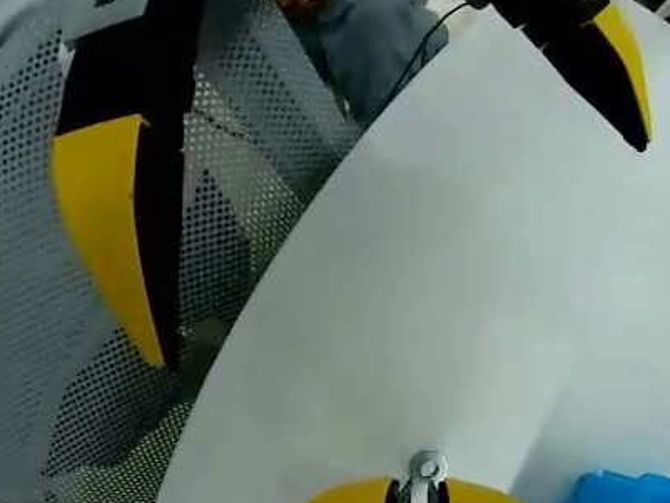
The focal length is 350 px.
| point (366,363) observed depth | 141 mm. |
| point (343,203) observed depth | 172 mm. |
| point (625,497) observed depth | 64 mm. |
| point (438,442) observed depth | 123 mm. |
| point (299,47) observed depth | 145 mm. |
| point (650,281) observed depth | 131 mm. |
